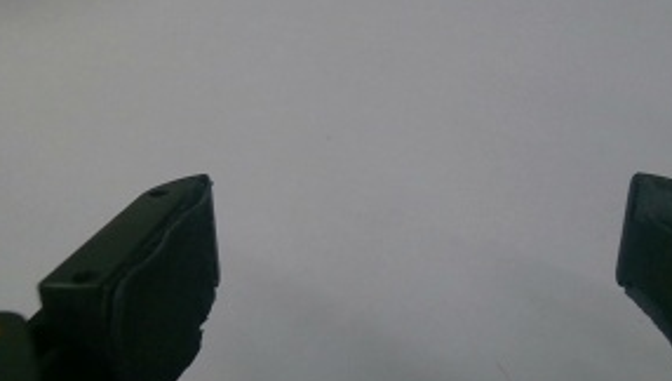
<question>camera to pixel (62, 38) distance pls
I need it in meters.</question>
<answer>0.26 meters</answer>
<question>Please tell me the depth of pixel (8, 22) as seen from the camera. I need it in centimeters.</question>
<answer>28 centimeters</answer>
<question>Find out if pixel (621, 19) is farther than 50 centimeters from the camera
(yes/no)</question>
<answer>no</answer>
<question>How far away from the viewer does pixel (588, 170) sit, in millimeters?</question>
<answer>176 millimeters</answer>
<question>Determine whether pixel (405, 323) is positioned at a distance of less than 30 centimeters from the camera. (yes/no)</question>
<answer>yes</answer>
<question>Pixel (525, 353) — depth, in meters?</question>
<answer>0.13 meters</answer>
